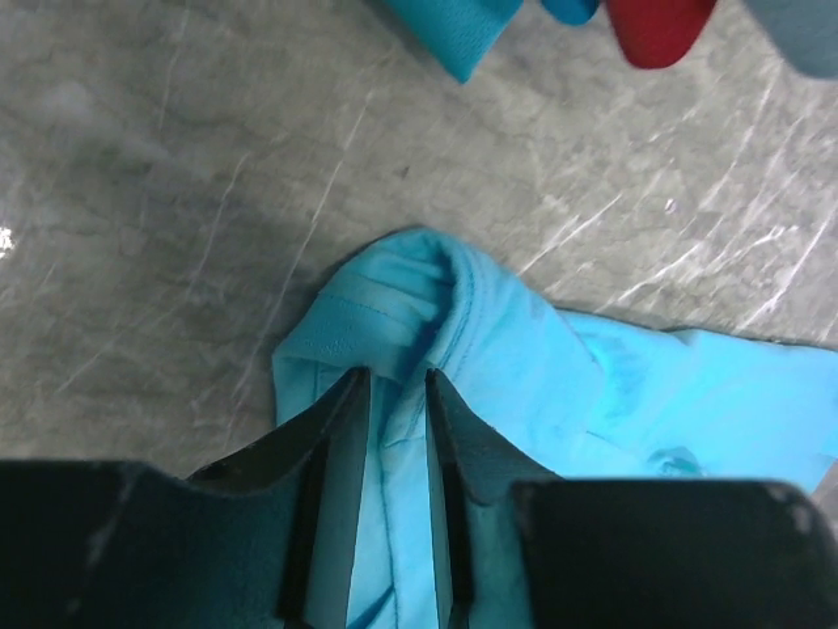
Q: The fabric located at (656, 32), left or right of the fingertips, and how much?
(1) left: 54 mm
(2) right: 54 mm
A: 2
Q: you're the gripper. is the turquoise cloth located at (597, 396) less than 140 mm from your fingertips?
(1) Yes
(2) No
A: 1
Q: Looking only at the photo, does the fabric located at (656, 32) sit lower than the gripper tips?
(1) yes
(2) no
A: 2
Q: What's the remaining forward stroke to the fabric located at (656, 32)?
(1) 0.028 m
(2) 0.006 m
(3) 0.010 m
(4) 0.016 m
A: 1
